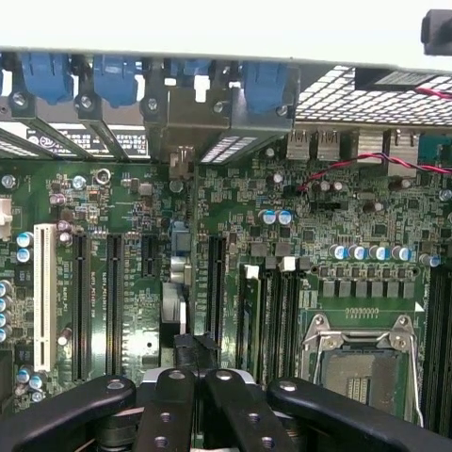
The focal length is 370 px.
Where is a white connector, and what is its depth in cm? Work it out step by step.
Pixel: (43, 251)
Opposite edges: (44, 224), (46, 370)
Size in pixels = √((46 − 44)² + (370 − 224)²) = 146 px
Real size ≈ 8.5 cm
Distance = focal length × real size ÷ size in pixels = 370 × 8.5 ÷ 146 = 21.5 cm
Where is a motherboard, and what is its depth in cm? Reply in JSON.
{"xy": [303, 272], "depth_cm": 21.9}
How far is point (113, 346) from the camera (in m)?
0.23
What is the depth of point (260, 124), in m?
0.12
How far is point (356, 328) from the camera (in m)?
0.23
